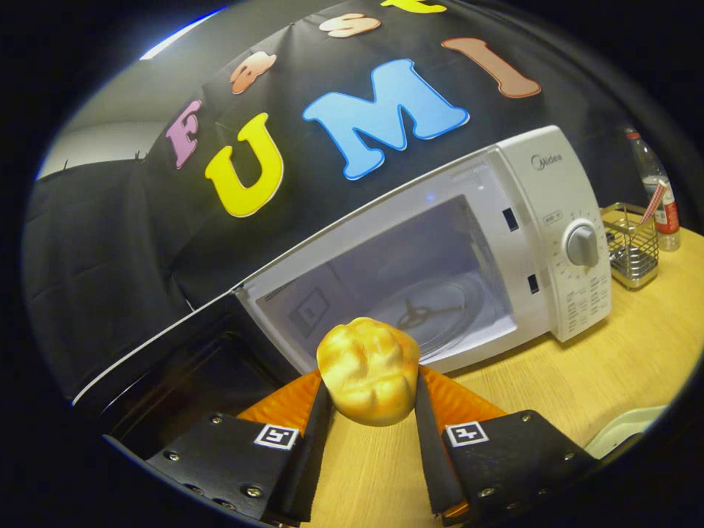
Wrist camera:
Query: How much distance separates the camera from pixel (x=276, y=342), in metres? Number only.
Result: 0.265
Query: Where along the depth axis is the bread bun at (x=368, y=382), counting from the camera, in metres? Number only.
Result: 0.107
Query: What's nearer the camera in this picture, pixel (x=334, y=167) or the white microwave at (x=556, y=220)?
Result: white microwave at (x=556, y=220)
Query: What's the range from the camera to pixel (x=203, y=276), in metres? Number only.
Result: 0.791
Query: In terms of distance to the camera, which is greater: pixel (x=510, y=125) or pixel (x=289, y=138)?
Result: pixel (x=289, y=138)
